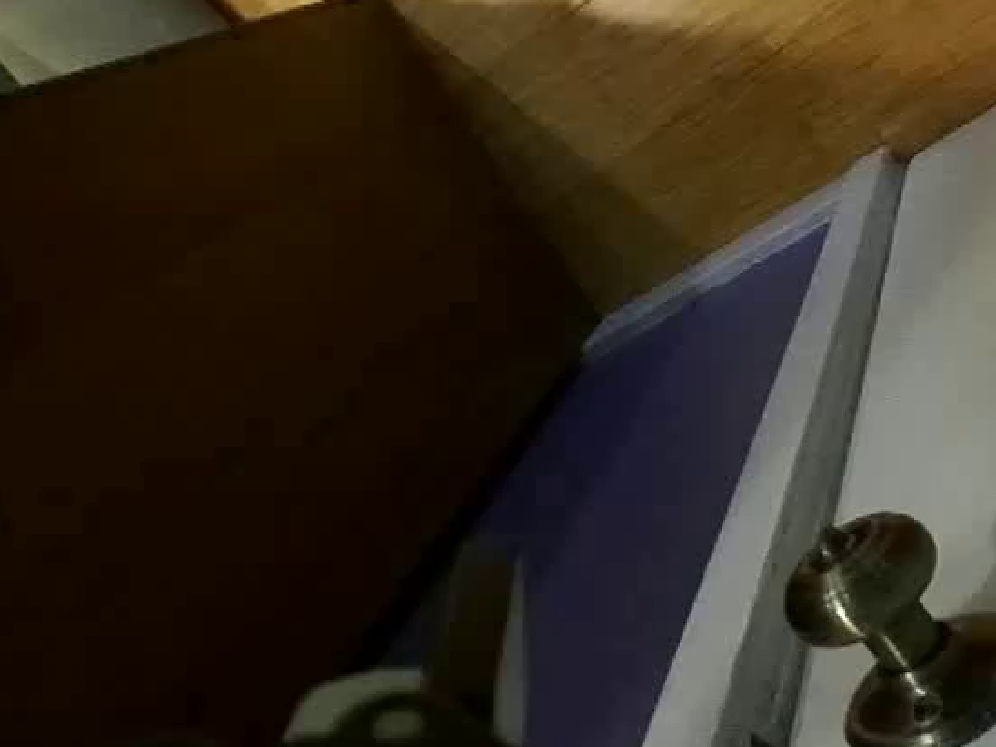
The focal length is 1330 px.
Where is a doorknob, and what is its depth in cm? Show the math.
Position in the image: (951, 680)
Edges: (802, 560), (986, 728)
Size in the image = sqrt((986 - 802)^2 + (728 - 560)^2) = 249 px
Real size ≈ 7.2 cm
Distance from the camera = focal length * real size / size in the image = 1330 * 7.2 / 249 = 38.5 cm
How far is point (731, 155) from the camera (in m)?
1.223
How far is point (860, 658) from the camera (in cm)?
46.8
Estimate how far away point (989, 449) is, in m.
0.553
